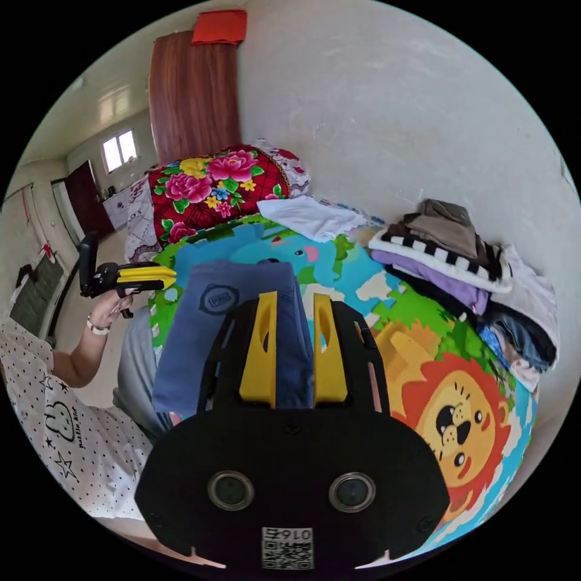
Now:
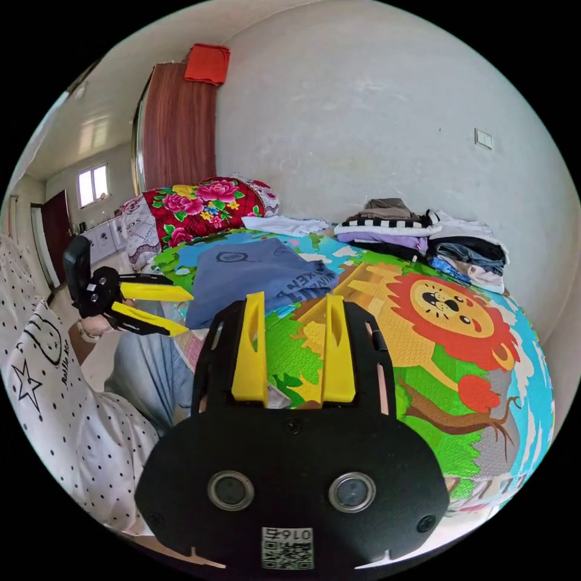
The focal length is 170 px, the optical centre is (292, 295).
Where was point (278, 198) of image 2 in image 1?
[309, 172]
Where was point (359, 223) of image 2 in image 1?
[405, 243]
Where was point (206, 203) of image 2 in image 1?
[215, 184]
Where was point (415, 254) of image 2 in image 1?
[466, 312]
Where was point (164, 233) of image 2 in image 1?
[162, 231]
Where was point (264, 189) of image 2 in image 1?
[290, 162]
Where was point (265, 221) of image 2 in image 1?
[288, 205]
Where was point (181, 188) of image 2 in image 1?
[190, 164]
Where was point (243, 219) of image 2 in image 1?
[259, 204]
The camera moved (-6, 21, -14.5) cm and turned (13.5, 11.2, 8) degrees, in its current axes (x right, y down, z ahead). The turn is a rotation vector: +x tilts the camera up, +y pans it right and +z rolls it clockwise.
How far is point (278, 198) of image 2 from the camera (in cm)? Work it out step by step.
Same point in image 1: (309, 172)
Lens distortion: too large to triangulate
Estimated depth ≈ 109.7 cm
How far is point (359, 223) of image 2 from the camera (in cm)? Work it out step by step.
Same point in image 1: (405, 243)
Lens distortion: too large to triangulate
Estimated depth ≈ 61.6 cm
